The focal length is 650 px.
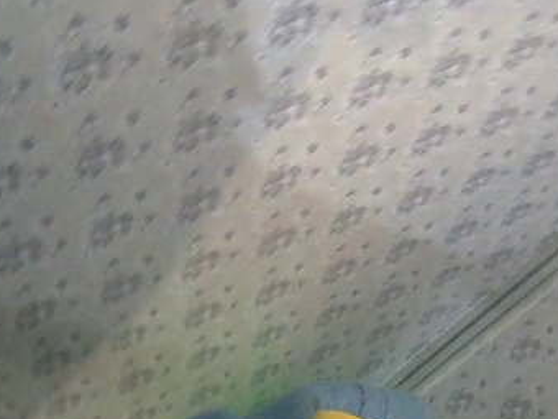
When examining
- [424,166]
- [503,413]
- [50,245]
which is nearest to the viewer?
[50,245]

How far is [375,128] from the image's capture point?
2.160 ft

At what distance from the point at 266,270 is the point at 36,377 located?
0.28 m

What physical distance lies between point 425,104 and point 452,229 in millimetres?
220

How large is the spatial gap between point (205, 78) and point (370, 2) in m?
0.16

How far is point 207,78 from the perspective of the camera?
550 millimetres

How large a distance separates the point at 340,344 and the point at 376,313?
0.231 feet

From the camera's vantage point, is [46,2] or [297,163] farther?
[297,163]

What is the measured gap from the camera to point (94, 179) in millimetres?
579

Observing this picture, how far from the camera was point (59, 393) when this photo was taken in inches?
30.03

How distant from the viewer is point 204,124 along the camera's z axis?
22.88 inches

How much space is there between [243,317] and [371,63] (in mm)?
354

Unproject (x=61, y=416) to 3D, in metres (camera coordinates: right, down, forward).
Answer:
(-0.266, 0.253, 0.794)

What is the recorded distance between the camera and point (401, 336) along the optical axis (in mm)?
960

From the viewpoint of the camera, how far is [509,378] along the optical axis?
0.94m

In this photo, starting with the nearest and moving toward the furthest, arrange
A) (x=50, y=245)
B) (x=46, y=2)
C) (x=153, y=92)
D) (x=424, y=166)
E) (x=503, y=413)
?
(x=46, y=2) < (x=153, y=92) < (x=50, y=245) < (x=424, y=166) < (x=503, y=413)

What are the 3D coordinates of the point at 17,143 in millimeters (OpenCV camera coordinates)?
(-213, -54, 529)

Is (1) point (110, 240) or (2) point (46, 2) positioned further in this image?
(1) point (110, 240)

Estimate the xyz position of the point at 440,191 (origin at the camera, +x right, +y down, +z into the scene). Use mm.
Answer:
(193, -22, 765)

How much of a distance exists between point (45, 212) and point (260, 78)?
0.747 ft

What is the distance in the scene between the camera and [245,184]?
647 millimetres

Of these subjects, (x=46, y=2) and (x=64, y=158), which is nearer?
(x=46, y=2)

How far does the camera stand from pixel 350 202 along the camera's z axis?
0.72 meters
